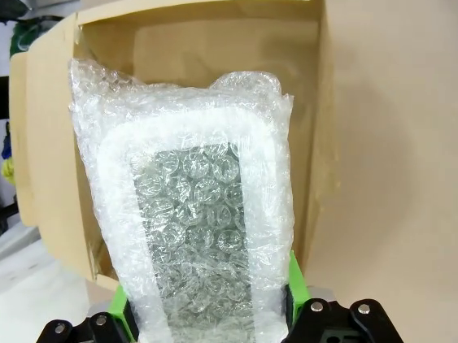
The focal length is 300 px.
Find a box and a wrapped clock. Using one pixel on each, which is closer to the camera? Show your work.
Box: pixel (188, 35), depth ≈ 24.9 cm
Wrapped clock: pixel (196, 230), depth ≈ 10.7 cm
Depths: 10.7 < 24.9
Answer: wrapped clock
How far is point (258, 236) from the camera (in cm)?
10.8
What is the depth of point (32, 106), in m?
0.288
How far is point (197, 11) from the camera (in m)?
0.196
